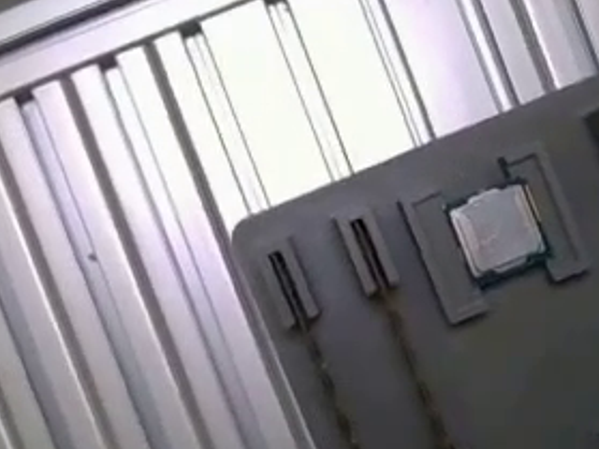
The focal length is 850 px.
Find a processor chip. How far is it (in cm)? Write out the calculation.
Pixel: (499, 233)
Endpoints: (484, 191), (512, 272)
Size in the image = √((512 - 484)² + (272 - 191)²) = 86 px
Real size ≈ 3.6 cm
Distance = focal length × real size / size in the image = 850 × 3.6 / 86 = 35.6 cm
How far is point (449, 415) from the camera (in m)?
0.366
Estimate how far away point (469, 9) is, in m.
0.368
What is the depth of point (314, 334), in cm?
36.5
